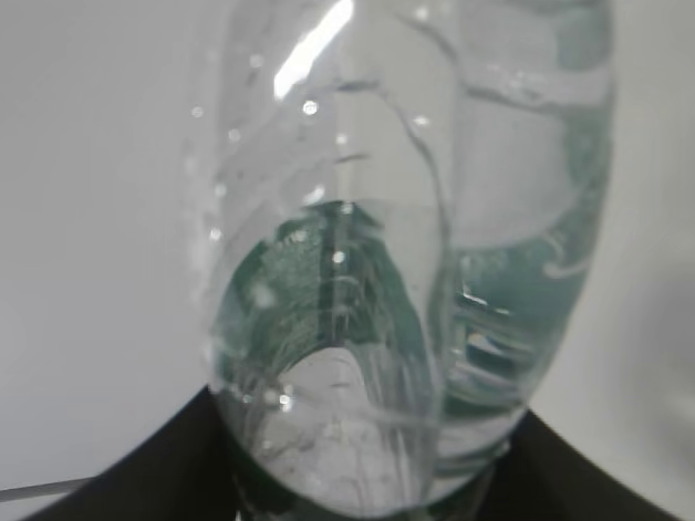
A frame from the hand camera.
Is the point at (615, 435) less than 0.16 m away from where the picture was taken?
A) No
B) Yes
A)
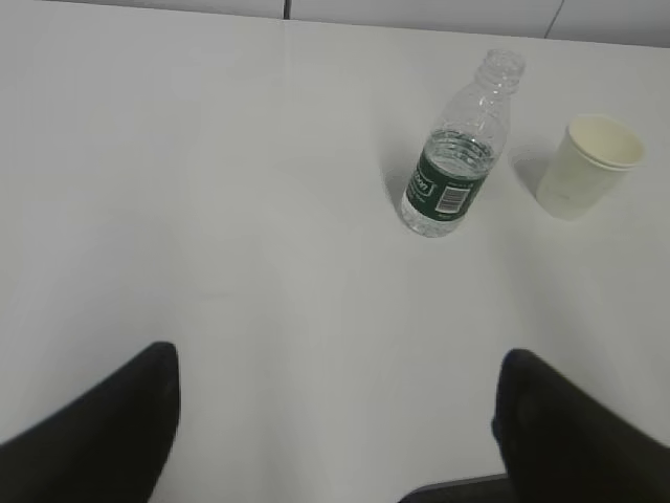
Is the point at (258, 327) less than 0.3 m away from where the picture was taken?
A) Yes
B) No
B)
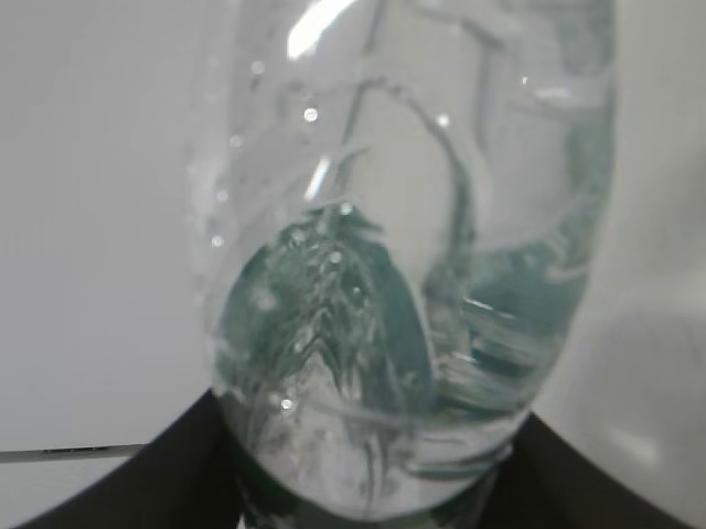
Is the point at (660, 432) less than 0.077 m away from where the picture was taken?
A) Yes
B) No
B)
